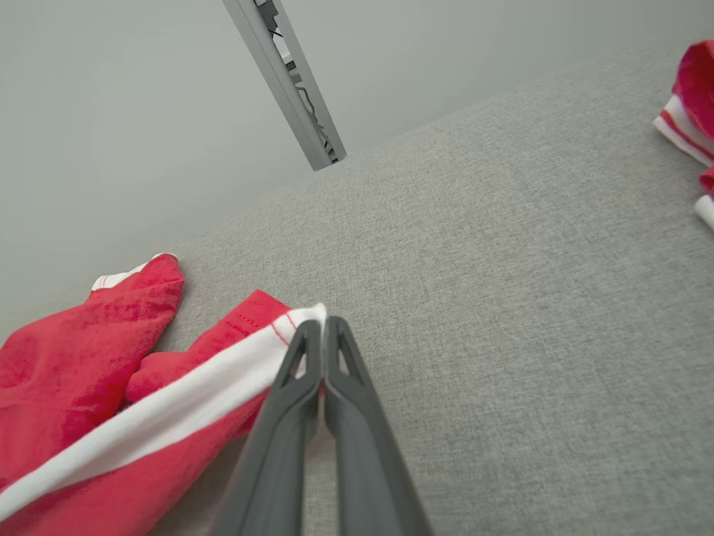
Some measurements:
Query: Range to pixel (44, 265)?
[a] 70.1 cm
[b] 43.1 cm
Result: a
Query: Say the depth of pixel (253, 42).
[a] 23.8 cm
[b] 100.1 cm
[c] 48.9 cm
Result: c
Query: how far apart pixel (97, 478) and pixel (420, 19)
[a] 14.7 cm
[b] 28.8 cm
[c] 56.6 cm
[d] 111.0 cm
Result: c
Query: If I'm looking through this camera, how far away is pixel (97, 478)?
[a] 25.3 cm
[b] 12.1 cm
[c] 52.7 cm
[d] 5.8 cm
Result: b
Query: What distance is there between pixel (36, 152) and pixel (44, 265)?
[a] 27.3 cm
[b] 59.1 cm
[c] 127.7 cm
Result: a
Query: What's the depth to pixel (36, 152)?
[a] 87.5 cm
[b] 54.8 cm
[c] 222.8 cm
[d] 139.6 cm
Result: b
